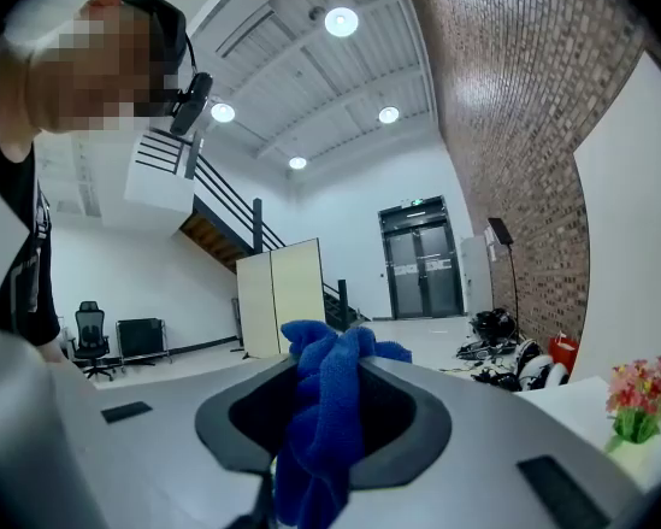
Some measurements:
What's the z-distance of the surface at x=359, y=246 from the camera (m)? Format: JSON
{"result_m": 5.52}
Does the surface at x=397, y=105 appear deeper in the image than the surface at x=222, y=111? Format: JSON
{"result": true}
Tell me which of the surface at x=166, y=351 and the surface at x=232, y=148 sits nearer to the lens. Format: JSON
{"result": "surface at x=166, y=351"}
